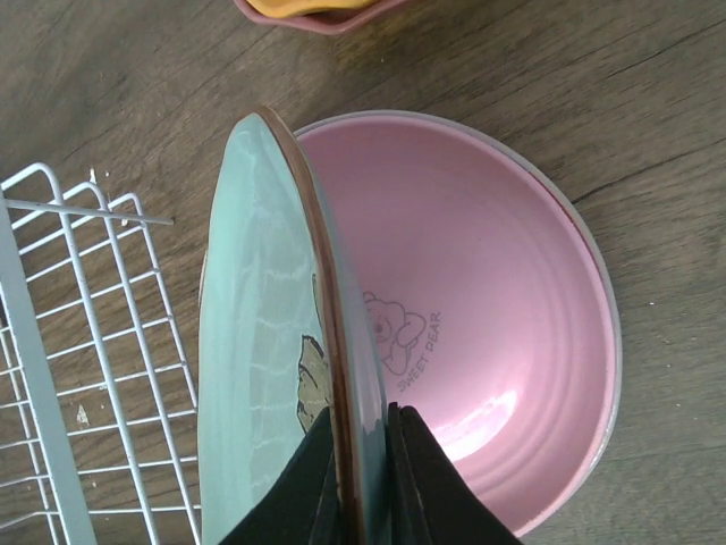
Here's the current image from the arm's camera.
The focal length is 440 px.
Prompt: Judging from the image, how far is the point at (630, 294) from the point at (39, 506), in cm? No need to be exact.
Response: ~51 cm

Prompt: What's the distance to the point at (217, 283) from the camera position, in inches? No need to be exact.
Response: ~8 in

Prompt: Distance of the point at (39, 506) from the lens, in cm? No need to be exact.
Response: ~41 cm

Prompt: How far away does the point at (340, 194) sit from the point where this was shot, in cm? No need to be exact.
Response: ~20 cm

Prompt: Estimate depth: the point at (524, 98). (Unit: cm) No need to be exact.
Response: ~20 cm

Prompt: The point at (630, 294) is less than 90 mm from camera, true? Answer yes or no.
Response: no

